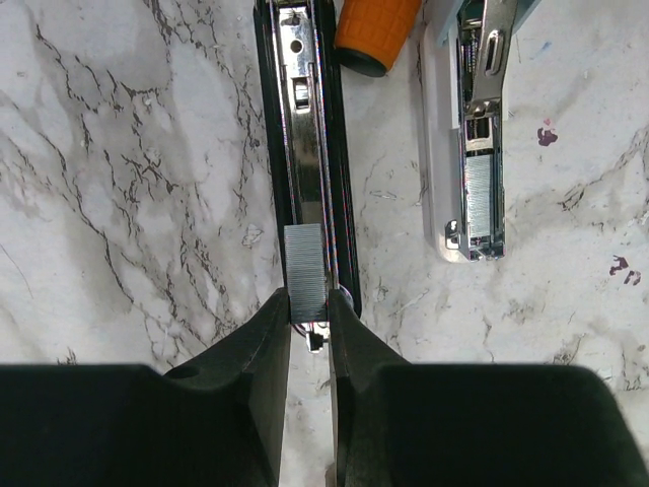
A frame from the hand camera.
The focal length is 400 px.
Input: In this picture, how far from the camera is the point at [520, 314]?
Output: Approx. 0.206 m
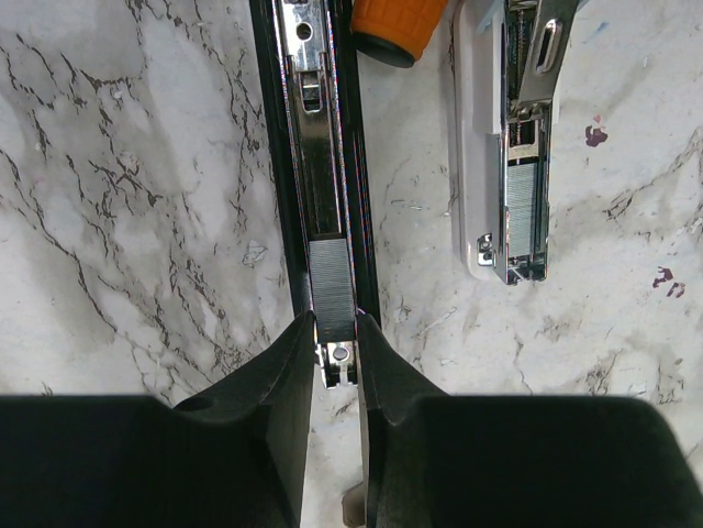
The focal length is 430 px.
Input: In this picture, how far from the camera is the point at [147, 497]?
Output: Approx. 0.035 m
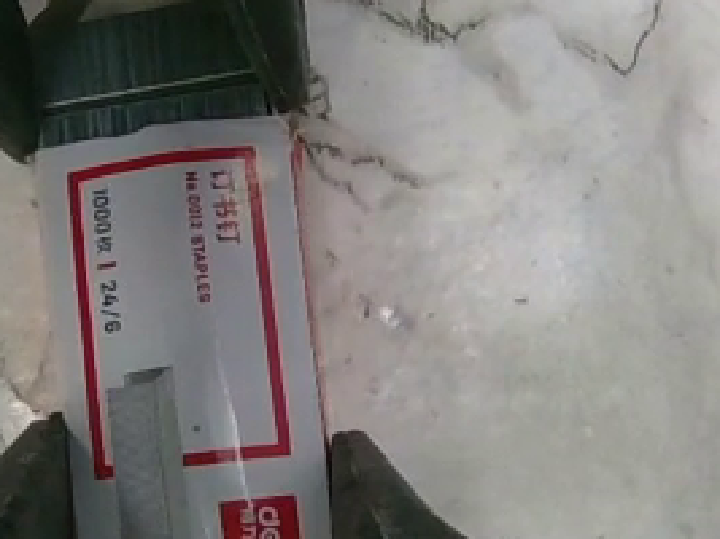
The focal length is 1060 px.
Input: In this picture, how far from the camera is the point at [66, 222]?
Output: Approx. 0.144 m
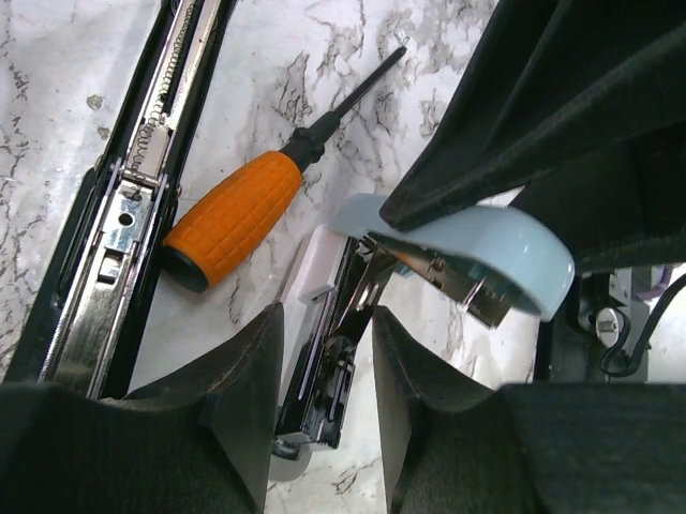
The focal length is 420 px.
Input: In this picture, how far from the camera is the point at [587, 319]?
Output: Approx. 0.297 m
